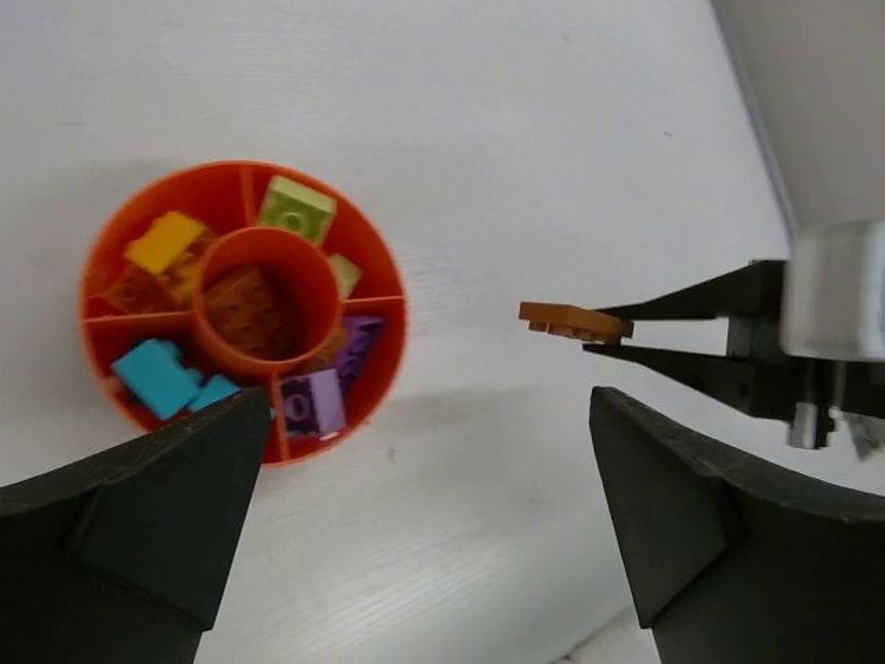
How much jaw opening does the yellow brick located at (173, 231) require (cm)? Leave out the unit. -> 1.8
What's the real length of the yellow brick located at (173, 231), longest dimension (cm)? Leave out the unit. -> 3.2
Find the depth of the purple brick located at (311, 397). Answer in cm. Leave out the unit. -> 26.7
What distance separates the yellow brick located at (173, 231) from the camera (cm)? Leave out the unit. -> 25.3
